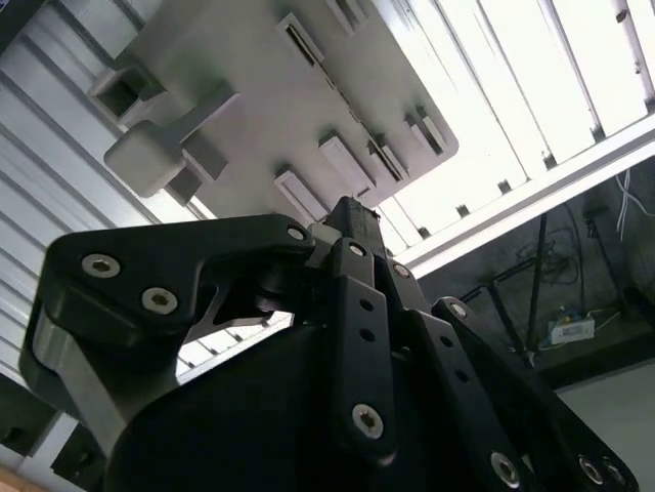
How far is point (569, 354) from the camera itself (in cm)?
158.8

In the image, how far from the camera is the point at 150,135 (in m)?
0.192

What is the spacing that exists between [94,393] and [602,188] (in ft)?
4.814

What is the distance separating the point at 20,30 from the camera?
0.282m

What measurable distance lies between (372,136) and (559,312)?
1461mm

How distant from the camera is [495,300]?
1.346 metres

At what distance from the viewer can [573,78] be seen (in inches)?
11.93

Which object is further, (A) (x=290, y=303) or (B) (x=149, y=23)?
(B) (x=149, y=23)

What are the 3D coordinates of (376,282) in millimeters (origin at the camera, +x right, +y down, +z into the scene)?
(15, 12, 125)

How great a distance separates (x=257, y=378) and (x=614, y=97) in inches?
14.16

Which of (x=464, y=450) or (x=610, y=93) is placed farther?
(x=610, y=93)

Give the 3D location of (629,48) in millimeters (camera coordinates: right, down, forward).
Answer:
(221, -142, 291)

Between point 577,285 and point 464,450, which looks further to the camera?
point 577,285

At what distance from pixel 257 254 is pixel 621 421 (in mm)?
1799

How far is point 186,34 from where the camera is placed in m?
0.291

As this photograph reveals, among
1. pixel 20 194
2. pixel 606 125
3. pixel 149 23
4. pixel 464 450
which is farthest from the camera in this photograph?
pixel 20 194

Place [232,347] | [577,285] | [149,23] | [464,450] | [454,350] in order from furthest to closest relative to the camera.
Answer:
[577,285], [232,347], [149,23], [454,350], [464,450]

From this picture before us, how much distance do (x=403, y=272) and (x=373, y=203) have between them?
9.18 inches

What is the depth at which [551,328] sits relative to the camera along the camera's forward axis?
1.524 meters

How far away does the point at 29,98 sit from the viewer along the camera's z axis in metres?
0.325

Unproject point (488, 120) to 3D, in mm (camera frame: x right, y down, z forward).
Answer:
(130, -99, 323)

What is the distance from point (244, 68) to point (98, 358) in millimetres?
277

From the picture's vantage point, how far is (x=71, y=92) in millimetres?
322
